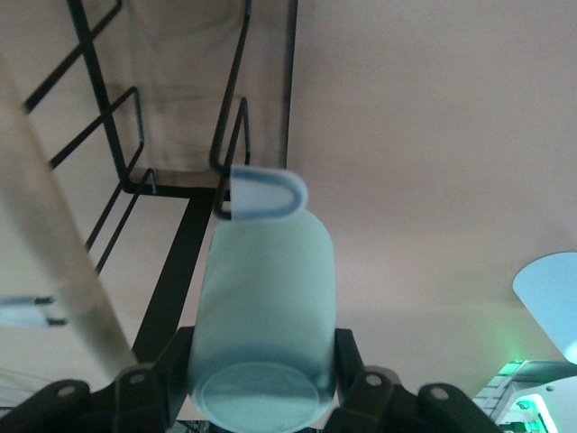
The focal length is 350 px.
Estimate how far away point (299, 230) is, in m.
0.171
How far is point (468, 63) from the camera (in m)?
0.225
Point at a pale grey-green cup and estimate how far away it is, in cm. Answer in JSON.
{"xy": [266, 307], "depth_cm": 13.2}
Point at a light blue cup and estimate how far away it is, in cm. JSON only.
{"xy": [551, 297], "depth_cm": 32.2}
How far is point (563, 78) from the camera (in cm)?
23.0
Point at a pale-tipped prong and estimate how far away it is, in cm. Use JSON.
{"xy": [262, 195], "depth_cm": 10.9}
